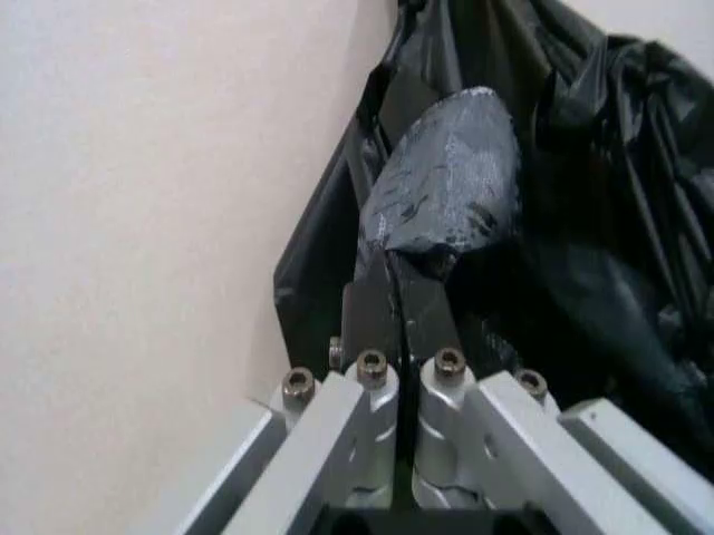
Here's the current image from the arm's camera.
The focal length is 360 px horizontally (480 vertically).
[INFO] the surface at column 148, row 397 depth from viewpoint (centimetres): 25.6
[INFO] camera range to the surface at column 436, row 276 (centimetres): 12.6
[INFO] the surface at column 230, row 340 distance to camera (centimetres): 26.6
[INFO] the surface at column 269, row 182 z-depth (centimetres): 24.8
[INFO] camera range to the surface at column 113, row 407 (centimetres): 24.9
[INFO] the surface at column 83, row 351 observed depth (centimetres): 23.4
